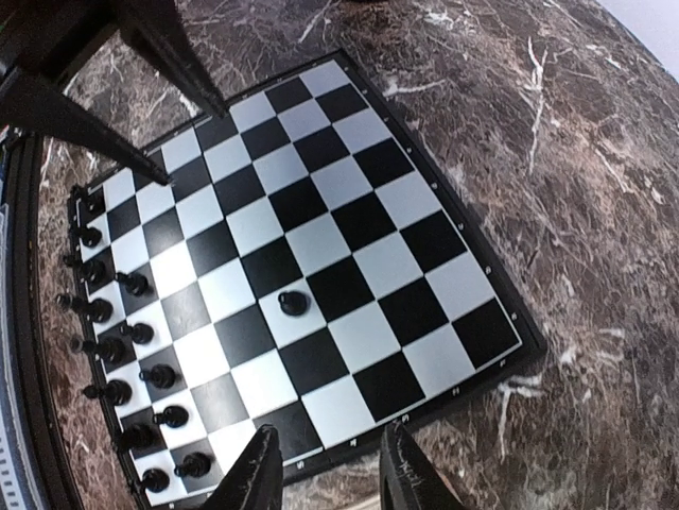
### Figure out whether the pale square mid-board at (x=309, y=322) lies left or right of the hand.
Left

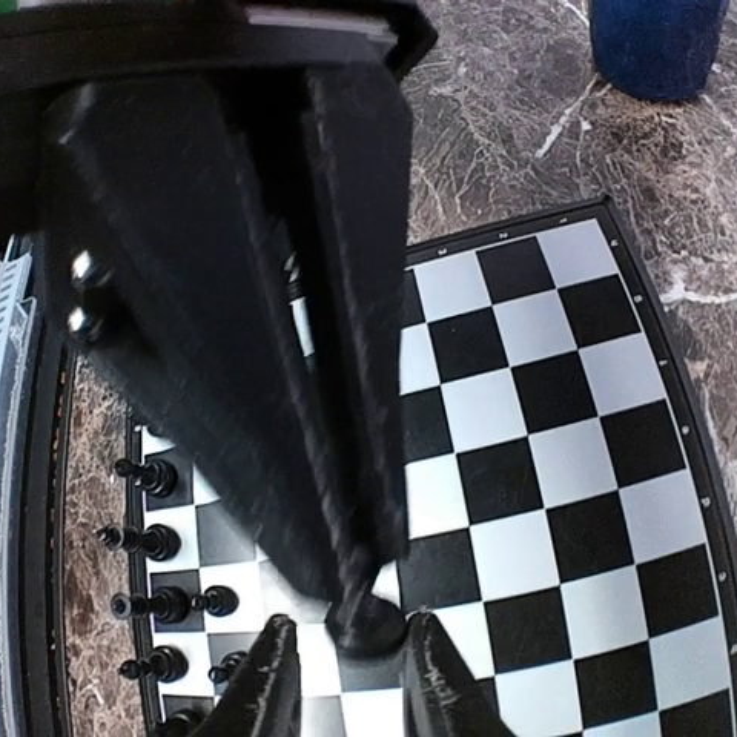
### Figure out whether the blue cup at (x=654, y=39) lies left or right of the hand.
Right

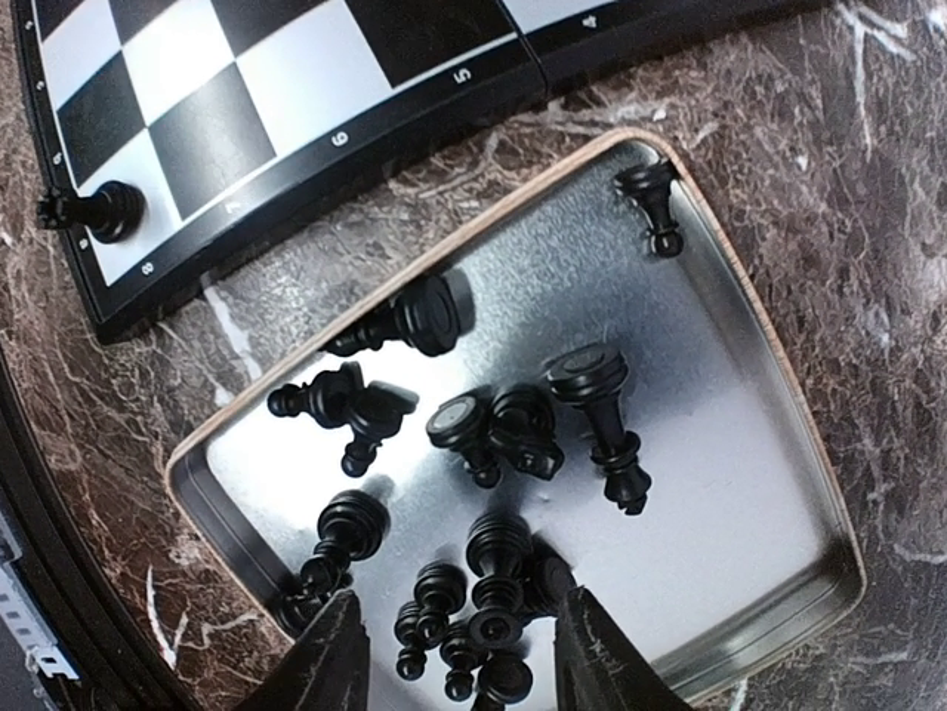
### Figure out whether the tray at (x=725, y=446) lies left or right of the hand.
Right

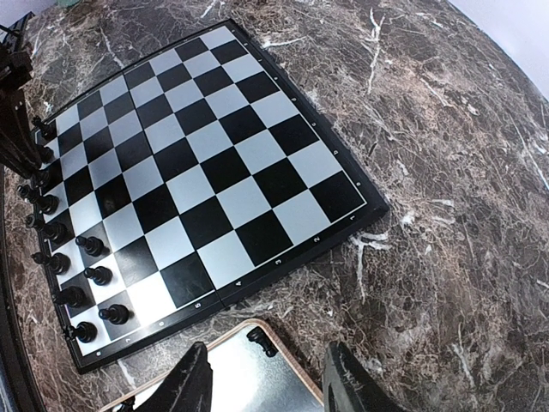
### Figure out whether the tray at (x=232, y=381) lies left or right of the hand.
Left

